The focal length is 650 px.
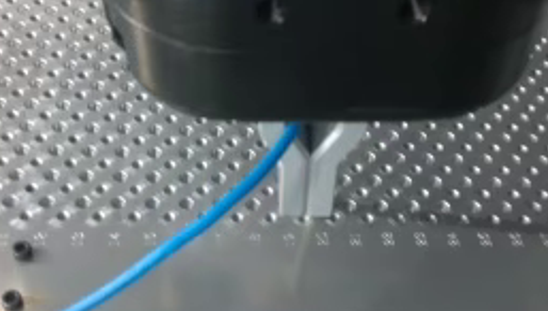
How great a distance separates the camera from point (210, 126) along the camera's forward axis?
429 mm

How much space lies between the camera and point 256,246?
371 mm

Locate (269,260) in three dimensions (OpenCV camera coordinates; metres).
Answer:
(-0.002, 0.060, 0.365)

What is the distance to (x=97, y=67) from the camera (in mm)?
456

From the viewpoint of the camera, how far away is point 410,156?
1.424 feet

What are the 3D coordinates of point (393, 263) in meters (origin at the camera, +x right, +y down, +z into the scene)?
(0.069, 0.062, 0.374)

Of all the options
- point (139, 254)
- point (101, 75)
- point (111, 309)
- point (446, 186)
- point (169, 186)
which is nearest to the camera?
point (111, 309)

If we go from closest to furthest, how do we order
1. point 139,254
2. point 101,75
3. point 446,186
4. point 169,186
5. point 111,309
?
point 111,309 → point 139,254 → point 169,186 → point 446,186 → point 101,75

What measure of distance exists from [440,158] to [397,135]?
0.033 m

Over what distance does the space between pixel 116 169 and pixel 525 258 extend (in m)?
0.252

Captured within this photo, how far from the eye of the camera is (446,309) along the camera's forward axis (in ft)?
1.176

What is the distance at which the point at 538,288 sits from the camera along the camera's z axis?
1.233 ft

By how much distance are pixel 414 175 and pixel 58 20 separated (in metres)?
0.284

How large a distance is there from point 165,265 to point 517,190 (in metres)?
0.232

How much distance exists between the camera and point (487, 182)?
42.7 cm

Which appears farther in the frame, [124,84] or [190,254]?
[124,84]

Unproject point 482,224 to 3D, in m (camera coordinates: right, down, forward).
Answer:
(0.129, 0.043, 0.403)

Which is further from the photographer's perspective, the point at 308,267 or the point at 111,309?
the point at 308,267

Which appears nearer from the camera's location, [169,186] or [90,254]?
[90,254]

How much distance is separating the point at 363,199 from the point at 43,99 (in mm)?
219

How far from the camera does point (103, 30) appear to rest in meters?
0.482

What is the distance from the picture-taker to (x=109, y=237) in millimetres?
362

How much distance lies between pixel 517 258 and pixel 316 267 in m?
0.122
